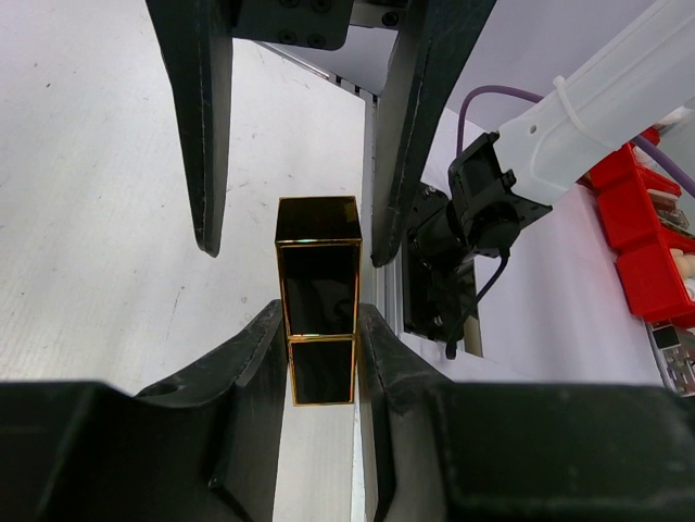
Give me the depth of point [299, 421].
32.0 cm.

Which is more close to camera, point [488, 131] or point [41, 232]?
Point [41, 232].

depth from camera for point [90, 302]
28.5 cm.

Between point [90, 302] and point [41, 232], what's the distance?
6.1 cm.

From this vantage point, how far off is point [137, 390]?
27.5 cm.

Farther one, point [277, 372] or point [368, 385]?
Point [277, 372].

